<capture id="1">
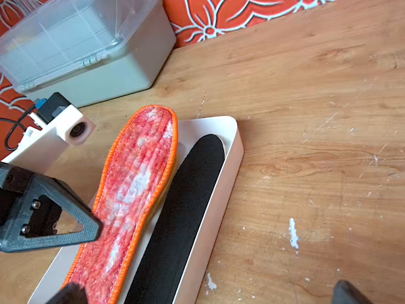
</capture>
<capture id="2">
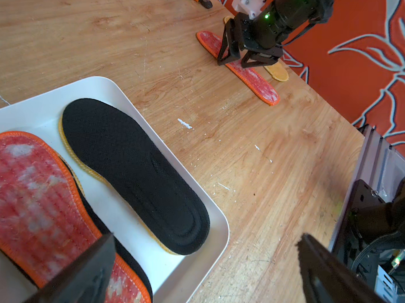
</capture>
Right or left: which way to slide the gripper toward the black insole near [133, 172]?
left

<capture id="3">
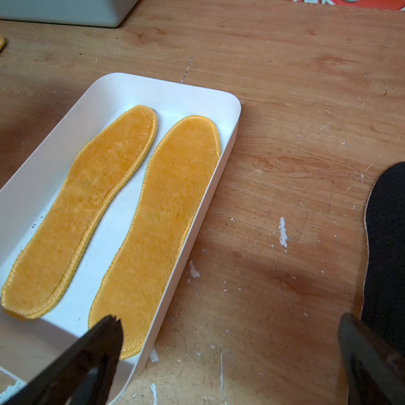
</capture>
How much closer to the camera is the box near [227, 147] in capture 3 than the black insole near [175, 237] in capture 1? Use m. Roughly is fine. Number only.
0.05

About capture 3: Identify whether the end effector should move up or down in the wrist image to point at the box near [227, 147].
up

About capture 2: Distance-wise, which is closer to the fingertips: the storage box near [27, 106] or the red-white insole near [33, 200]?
red-white insole

